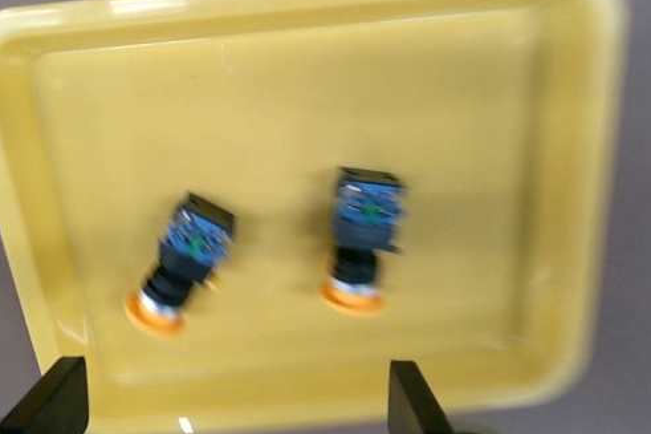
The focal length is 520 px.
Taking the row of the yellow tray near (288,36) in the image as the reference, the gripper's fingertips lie below it.
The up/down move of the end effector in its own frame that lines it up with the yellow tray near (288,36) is 0.125 m up.
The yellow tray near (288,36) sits 0.181 m from the gripper's fingertips.
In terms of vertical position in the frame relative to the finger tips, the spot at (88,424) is further down.
